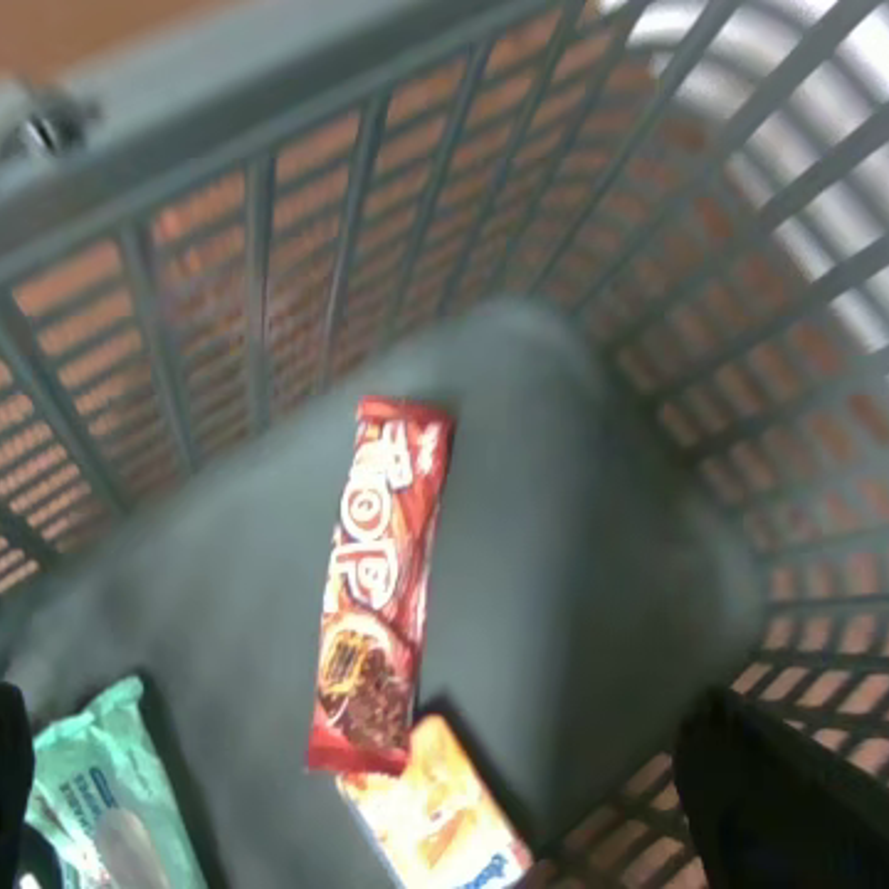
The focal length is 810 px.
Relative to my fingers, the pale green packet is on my left.
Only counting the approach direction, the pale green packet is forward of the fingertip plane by 147 millimetres.
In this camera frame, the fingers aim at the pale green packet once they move down.
